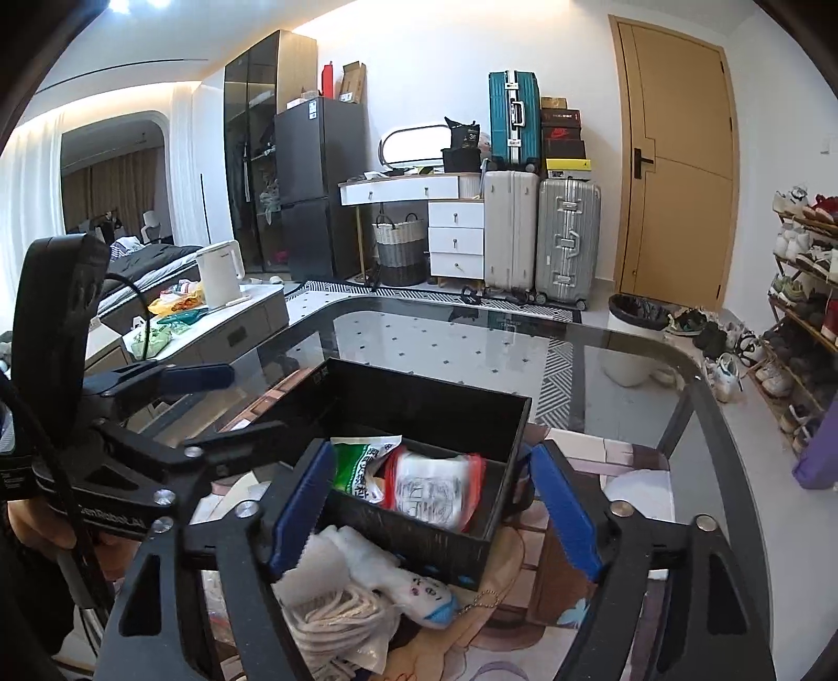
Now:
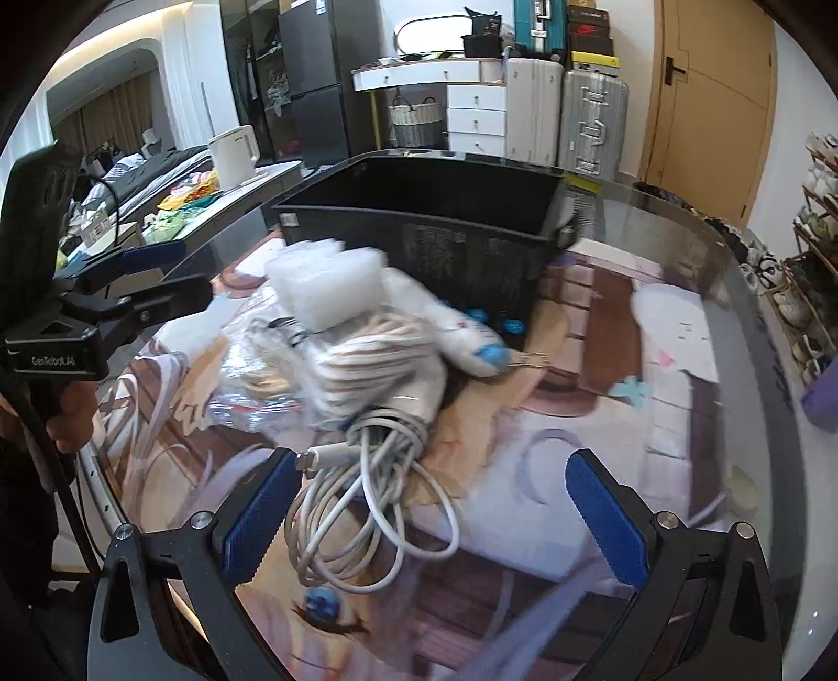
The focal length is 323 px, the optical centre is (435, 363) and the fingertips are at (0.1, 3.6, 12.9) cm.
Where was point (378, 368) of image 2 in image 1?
[340, 642]
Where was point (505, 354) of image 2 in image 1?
[453, 611]
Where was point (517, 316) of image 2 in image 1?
[466, 574]
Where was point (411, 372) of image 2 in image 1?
[368, 636]
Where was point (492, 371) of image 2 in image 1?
[441, 627]
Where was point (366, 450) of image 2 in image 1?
out of view
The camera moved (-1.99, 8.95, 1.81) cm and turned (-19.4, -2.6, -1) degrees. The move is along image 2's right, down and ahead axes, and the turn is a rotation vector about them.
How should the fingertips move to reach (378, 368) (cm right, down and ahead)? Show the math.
Match in image 1: (340, 642)
Lens distortion: too large to triangulate
Depth ≈ 12.5 cm
Right of the camera = (x - centre x) × depth / focal length = (378 - 435) × 12.5 / 323 = -2.2 cm
Down from the camera = (y - centre y) × depth / focal length = (368 - 363) × 12.5 / 323 = 0.2 cm
Offset = (right, down, depth) - fingertips = (-2.2, 0.2, 12.5) - (0.1, 3.6, 12.9) = (-2.3, -3.4, -0.4) cm
Between the fingers? no
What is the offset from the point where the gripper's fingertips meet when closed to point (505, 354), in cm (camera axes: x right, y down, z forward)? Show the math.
Match in image 1: (453, 611)
Lens distortion: too large to triangulate
Depth ≈ 15.5 cm
Right of the camera = (x - centre x) × depth / focal length = (505 - 435) × 15.5 / 323 = 3.4 cm
Down from the camera = (y - centre y) × depth / focal length = (354 - 363) × 15.5 / 323 = -0.4 cm
Offset = (right, down, depth) - fingertips = (3.4, -0.4, 15.5) - (0.1, 3.6, 12.9) = (3.3, -4.0, 2.6) cm
Between the fingers? no
